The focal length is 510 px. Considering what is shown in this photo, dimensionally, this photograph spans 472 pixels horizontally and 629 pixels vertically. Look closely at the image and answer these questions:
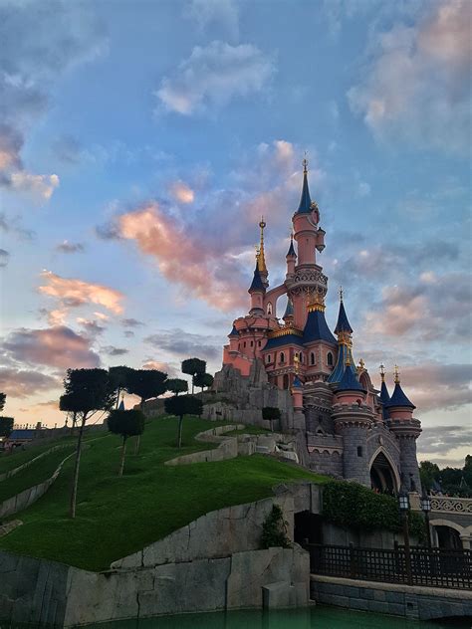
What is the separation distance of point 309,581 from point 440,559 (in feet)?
18.3

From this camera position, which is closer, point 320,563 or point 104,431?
point 320,563

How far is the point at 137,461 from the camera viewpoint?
32125 mm

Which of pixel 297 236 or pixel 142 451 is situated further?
pixel 297 236

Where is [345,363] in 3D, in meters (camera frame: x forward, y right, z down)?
(64.69, 13.84, 6.26)

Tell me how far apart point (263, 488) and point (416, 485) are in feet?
147

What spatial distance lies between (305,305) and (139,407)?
92.2 ft

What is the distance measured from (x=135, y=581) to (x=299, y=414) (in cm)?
3942

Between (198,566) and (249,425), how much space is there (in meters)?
33.6

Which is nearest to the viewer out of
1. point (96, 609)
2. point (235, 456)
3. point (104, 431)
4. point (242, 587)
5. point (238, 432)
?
point (96, 609)

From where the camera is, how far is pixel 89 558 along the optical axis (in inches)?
699

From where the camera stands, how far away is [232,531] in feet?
70.5

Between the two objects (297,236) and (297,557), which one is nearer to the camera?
(297,557)

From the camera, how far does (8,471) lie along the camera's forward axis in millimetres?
37094

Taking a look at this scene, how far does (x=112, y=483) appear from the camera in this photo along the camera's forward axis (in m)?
26.7

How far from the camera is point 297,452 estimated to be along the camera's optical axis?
49.8m

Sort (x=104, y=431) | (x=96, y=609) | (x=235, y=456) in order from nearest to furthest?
(x=96, y=609), (x=235, y=456), (x=104, y=431)

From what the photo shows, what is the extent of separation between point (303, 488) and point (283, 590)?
586 centimetres

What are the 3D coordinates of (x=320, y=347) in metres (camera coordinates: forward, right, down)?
(67.81, 11.20, 4.44)

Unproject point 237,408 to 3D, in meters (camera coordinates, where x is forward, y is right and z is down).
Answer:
(57.44, 0.17, 10.61)

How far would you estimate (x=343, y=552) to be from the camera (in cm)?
2334

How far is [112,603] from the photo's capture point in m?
16.9

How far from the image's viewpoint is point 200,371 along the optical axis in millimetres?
65250
